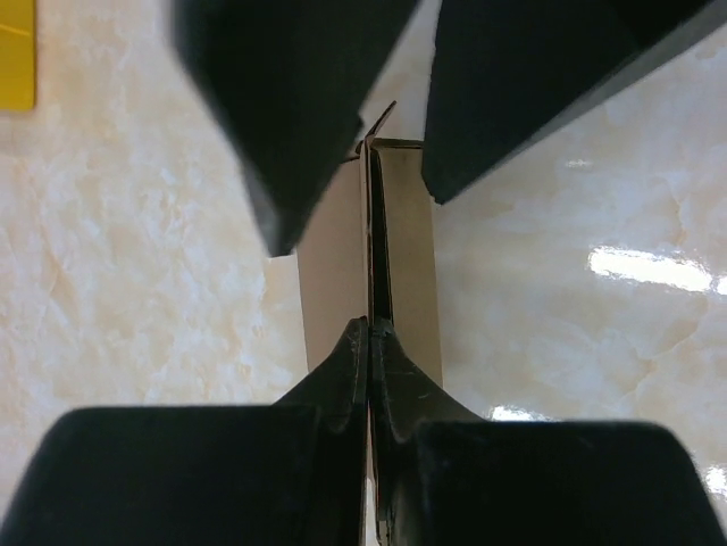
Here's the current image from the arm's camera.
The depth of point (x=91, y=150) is 0.296 m.
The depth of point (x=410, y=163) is 0.151 m.
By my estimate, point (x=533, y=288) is 0.201 m from the camera.
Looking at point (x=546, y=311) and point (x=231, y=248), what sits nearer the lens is point (x=546, y=311).
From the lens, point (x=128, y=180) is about 0.287 m away.
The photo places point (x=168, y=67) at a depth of 0.260 m.
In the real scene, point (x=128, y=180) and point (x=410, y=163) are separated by 0.220 m, point to point.
